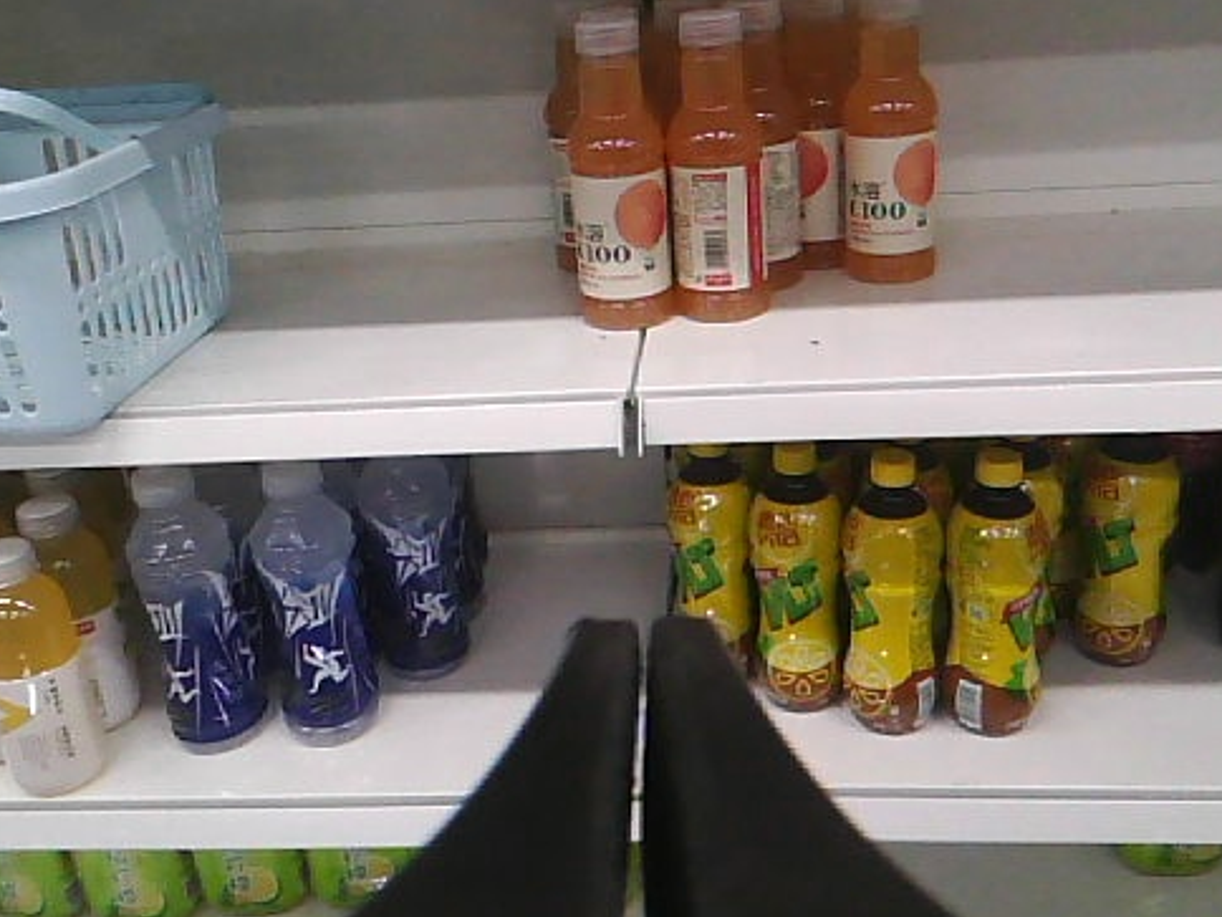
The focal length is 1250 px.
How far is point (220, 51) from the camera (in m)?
1.019
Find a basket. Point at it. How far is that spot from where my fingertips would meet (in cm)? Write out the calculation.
Where the fingertips would meet: pixel (640, 711), depth: about 12.0 cm
Basket: pixel (31, 253), depth: about 68.0 cm
Forward = object depth - fingertip depth = 68.0 - 12.0 = 56.0 cm
Right of the fingertips: about -32.8 cm
Down from the fingertips: about -10.9 cm
Total distance = sqrt(forward^2 + right^2 + down^2) = sqrt(56.0^2 + (-32.8)^2 + (-10.9)^2) = 65.8 cm
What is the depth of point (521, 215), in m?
1.047
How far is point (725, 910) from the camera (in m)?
0.071
